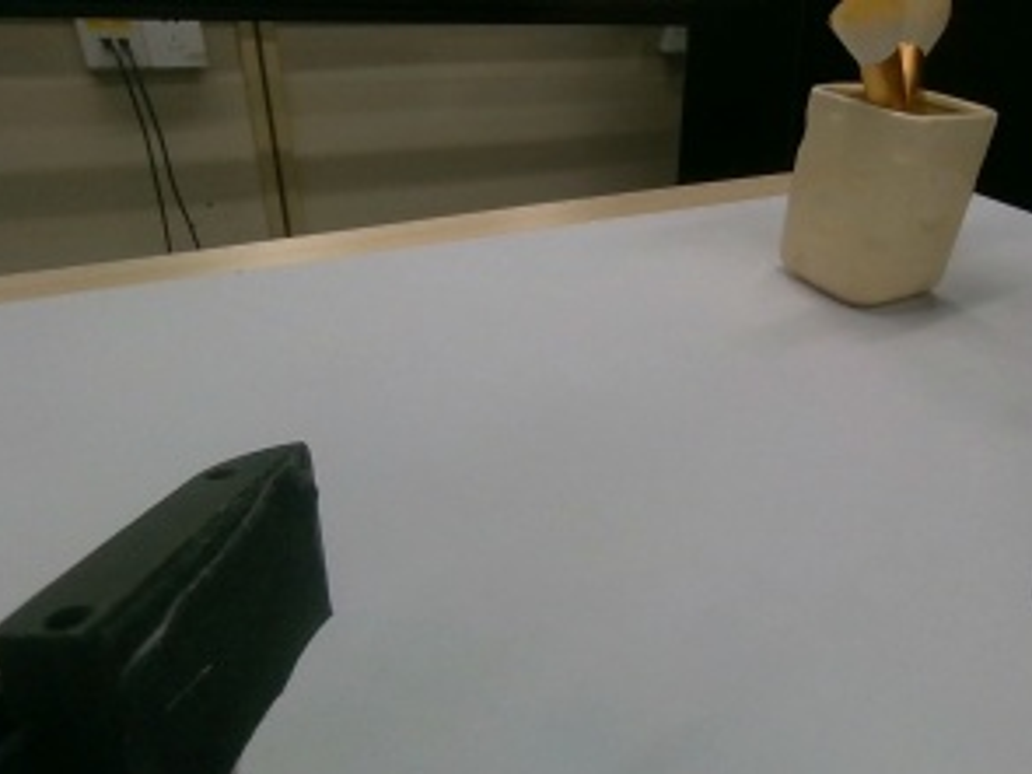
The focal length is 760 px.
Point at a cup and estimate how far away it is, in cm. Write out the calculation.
Location: (886, 162)
Edge pixels: (859, 301), (902, 114)
Apparent span = √((902 - 859)² + (301 - 114)²) = 192 px
Physical span ≈ 10.2 cm
Depth = focal length × physical span / apparent span = 760 × 10.2 / 192 = 40.4 cm
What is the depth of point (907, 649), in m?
0.233
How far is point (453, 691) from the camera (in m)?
0.208
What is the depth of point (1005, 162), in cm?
103.8
